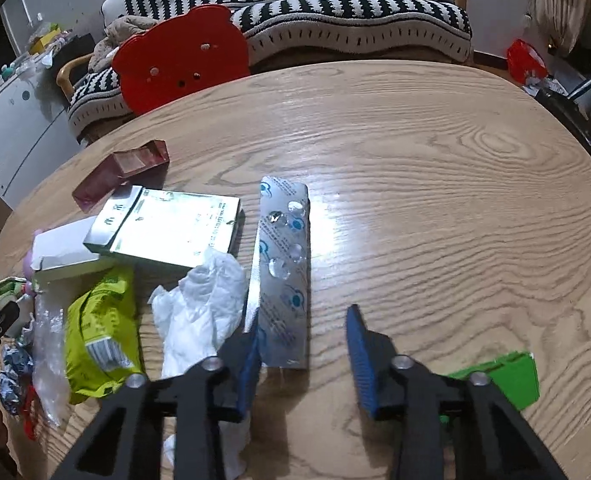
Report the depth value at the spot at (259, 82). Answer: Around 28.8 centimeters.
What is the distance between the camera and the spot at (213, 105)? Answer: The spot at (213, 105) sits about 27.6 centimeters away.
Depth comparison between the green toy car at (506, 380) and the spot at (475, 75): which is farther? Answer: The more distant is the spot at (475, 75).
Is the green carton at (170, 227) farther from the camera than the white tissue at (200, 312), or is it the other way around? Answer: The green carton, it's more distant.
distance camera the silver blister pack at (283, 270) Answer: It's 13.2 centimeters away.
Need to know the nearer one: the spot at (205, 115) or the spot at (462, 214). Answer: The spot at (462, 214) sits closer.
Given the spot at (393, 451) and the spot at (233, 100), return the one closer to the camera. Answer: The spot at (393, 451) sits closer.
